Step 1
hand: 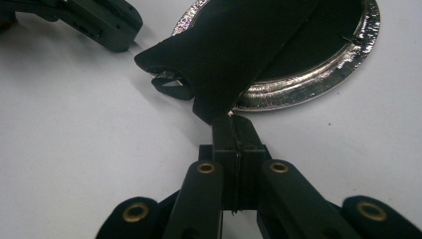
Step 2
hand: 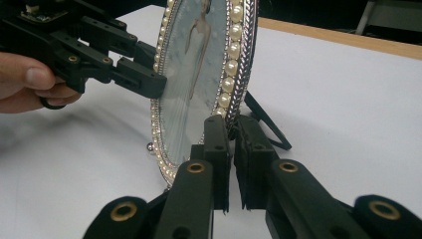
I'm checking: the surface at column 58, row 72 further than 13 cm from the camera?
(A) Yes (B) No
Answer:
A
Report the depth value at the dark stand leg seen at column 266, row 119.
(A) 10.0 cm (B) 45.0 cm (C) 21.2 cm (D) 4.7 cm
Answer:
C
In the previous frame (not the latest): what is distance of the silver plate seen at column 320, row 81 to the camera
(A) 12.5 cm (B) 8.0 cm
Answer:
A
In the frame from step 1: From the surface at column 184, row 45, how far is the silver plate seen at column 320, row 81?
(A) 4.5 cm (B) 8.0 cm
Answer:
B
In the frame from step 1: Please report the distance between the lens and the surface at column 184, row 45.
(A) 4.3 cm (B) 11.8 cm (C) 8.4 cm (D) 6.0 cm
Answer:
B
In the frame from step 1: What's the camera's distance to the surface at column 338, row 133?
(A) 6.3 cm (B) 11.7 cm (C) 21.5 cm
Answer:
B
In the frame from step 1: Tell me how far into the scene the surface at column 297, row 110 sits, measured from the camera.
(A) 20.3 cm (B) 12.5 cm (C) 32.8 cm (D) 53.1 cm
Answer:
B
